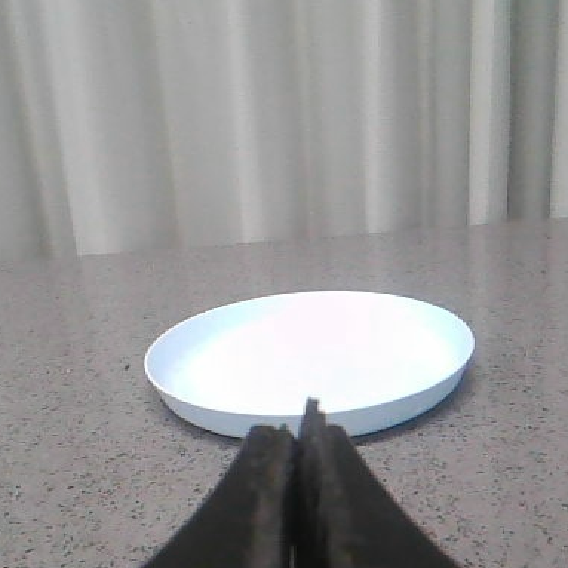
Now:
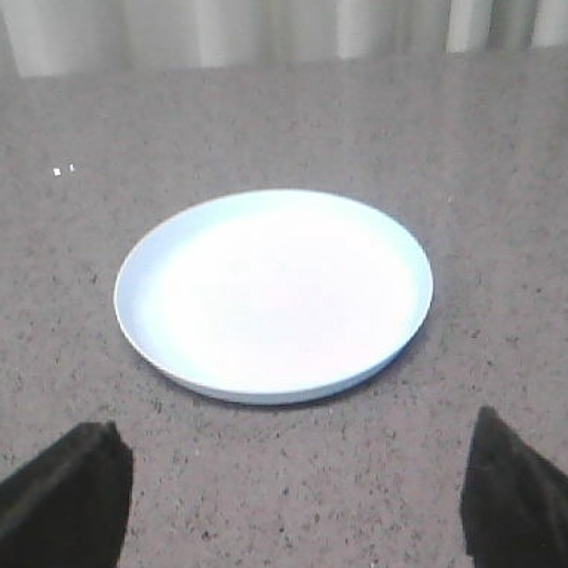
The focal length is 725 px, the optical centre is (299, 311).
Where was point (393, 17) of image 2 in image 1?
[418, 197]
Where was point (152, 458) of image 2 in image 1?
[171, 490]
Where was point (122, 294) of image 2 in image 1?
[153, 361]
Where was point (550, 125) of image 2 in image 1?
out of view
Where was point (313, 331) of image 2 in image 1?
[350, 393]
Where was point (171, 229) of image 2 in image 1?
[206, 322]
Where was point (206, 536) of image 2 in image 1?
hidden
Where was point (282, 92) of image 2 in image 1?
[317, 252]
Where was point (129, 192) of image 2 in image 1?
[168, 313]
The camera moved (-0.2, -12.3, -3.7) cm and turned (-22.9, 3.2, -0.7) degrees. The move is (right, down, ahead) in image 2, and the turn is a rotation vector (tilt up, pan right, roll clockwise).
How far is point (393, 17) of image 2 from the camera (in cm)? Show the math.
Same point in image 1: (418, 197)
Lens distortion: small
With the camera's turn undone = (418, 197) rotated by (22.9, -3.2, 0.7) degrees = (396, -135)
Disparity in y = -135 − 17 = -152 px
Pixels from centre = -135 − 311 = -446 px
Depth = (focal length × move down − pixels from centre × move ahead) ÷ disparity = (725 × (-12.3) − (-446) × (-3.7)) ÷ (-152) = (-8917.5 − 1650.2) ÷ (-152) = -10567.7 ÷ (-152) = 69.5 cm
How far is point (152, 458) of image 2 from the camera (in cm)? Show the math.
Same point in image 1: (171, 490)
Lens distortion: small
With the camera's turn undone = (171, 490) rotated by (22.9, -3.2, 0.7) degrees = (130, 194)
Disparity in y = 194 − 458 = -264 px
Pixels from centre = 194 − 311 = -117 px
Depth = (focal length × move down − pixels from centre × move ahead) ÷ disparity = (725 × (-12.3) − (-117) × (-3.7)) ÷ (-264) = (-8917.5 − 432.9) ÷ (-264) = -9350.4 ÷ (-264) = 35.4 cm
